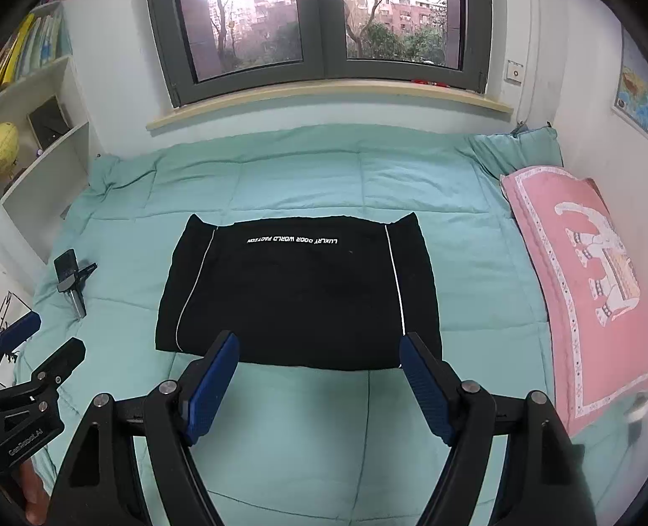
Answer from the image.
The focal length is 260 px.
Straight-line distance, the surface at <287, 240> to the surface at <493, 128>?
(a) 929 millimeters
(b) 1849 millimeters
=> a
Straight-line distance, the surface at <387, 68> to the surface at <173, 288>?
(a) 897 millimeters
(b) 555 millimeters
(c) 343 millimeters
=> a
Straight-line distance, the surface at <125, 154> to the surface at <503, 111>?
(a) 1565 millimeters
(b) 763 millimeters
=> a
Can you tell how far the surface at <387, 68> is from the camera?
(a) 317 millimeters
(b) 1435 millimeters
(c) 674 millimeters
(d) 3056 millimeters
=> c
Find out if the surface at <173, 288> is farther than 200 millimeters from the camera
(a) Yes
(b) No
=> a
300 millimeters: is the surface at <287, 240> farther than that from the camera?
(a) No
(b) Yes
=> b
